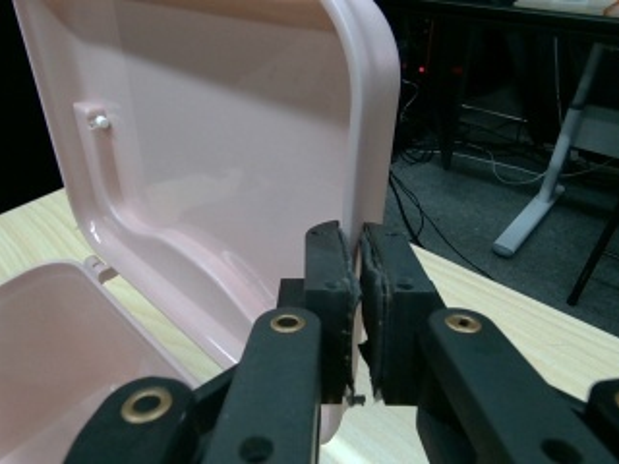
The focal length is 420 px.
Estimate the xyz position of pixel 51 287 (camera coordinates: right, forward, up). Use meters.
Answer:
(-0.163, 0.266, -0.035)

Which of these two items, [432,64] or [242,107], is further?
[432,64]

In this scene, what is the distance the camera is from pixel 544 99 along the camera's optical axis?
5.634 feet

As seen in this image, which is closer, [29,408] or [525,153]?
[29,408]

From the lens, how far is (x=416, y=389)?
0.08 metres

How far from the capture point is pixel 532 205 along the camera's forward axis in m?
1.50

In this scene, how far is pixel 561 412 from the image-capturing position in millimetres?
51

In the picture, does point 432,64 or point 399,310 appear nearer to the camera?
point 399,310

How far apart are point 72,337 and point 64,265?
0.195 ft

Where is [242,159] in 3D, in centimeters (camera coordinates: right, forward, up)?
(-3.0, 18.9, 3.2)

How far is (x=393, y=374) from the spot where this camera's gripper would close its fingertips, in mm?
40

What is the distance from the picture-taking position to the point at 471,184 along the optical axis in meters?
1.69

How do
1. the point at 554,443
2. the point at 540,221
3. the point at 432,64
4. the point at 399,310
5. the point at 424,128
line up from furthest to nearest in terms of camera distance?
1. the point at 424,128
2. the point at 432,64
3. the point at 540,221
4. the point at 399,310
5. the point at 554,443

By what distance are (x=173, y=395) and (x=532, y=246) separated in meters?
1.53

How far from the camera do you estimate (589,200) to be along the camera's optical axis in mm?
1571

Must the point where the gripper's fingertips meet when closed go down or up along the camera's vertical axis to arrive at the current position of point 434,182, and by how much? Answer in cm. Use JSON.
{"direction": "up", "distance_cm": 20.9}

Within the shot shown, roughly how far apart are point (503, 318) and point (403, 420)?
140 millimetres

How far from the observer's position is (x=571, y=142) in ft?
4.48

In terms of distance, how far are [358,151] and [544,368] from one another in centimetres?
32.0

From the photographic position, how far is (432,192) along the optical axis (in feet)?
5.44

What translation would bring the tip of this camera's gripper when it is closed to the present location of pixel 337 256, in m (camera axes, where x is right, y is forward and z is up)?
(-0.004, -0.021, 0.001)

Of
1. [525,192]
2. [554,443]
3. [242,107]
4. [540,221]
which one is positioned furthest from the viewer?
[525,192]

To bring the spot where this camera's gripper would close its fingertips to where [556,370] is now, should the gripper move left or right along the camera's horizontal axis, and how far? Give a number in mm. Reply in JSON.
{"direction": "right", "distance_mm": 185}

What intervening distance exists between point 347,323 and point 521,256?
1.44 m

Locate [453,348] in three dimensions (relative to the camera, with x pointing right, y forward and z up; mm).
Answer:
(22, 63, -18)

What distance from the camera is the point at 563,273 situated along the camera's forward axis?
128.1 centimetres

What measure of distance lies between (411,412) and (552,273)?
1186 millimetres
